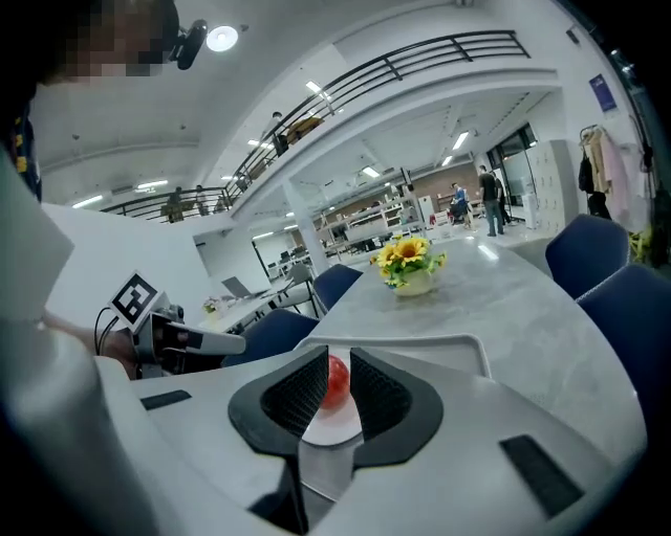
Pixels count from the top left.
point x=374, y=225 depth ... 262.1 centimetres.
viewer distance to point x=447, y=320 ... 30.6 centimetres.
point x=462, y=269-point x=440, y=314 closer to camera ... Point x=440, y=314.
